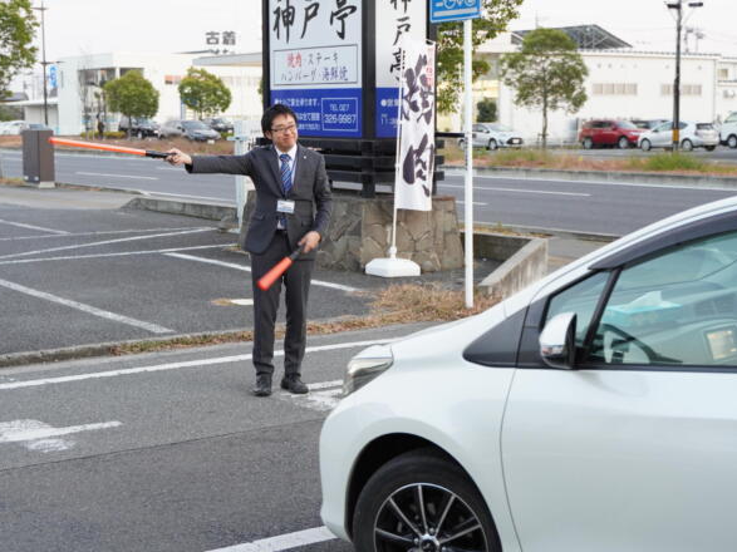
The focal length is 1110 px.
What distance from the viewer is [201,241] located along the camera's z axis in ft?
51.8

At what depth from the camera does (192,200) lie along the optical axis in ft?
83.3

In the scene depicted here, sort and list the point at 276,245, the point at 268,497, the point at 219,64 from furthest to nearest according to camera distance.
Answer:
the point at 219,64 > the point at 276,245 > the point at 268,497

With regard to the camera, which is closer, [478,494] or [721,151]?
[478,494]

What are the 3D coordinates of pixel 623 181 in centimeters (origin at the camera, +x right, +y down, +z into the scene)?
(690, -257, 3005)

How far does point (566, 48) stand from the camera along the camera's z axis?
170 ft

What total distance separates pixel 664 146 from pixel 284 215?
46399 mm

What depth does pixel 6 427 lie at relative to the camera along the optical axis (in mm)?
6590

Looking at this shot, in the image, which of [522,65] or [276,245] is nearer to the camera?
[276,245]

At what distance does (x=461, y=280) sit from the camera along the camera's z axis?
12.5 m

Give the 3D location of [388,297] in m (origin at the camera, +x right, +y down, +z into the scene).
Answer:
(0.20, 0.22, 11.17)

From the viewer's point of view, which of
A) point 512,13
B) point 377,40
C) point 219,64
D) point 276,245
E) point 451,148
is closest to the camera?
point 276,245

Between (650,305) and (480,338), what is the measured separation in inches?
22.6

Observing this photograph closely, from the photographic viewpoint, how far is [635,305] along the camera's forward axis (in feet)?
11.3

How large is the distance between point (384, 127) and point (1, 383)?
6353mm

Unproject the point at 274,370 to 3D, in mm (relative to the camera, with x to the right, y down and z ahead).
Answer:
(-673, 678, 7906)

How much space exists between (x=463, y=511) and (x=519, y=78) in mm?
49915

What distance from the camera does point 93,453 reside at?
20.0 feet

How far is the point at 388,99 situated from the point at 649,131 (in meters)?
42.3

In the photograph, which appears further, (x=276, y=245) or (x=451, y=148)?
(x=451, y=148)

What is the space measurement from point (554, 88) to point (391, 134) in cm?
3999

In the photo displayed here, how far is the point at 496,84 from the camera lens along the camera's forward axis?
73.4 meters

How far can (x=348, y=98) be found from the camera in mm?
12982
